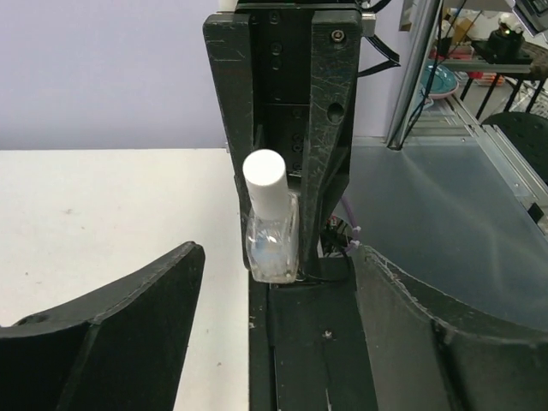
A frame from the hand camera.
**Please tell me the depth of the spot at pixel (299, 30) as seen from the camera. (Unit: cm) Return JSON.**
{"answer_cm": 17.6}

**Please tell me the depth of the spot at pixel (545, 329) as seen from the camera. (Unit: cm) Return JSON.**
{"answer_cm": 52.6}

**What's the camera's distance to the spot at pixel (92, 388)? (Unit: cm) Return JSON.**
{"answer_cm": 7.1}

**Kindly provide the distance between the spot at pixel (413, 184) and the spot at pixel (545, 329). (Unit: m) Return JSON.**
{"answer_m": 0.338}

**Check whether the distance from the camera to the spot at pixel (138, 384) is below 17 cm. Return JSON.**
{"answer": true}

